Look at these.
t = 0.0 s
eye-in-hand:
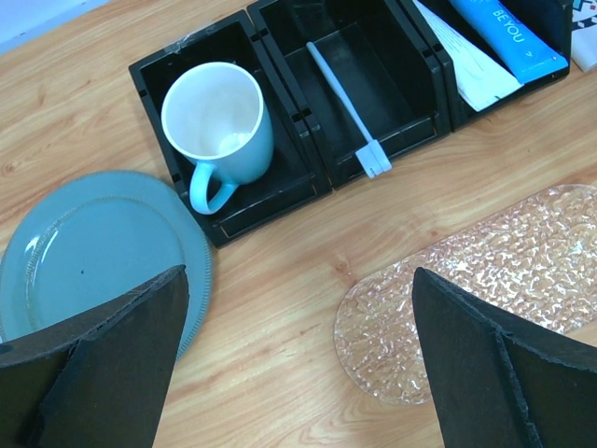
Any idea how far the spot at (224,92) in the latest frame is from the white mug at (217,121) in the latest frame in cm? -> around 3.9 centimeters
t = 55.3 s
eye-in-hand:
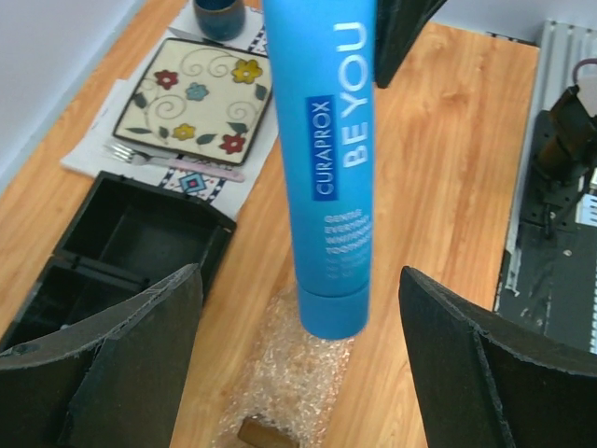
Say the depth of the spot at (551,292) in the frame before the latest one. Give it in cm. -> around 35.2 centimeters
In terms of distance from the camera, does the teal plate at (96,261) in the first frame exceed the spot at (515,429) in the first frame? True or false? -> true
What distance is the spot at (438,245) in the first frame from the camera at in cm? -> around 37.4 centimeters
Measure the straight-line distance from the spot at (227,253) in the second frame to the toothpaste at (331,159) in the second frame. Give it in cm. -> around 44.3 centimeters
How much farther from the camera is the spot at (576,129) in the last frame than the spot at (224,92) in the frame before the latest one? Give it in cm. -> 11.1 centimeters
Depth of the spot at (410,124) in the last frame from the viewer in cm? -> around 62.7 centimeters
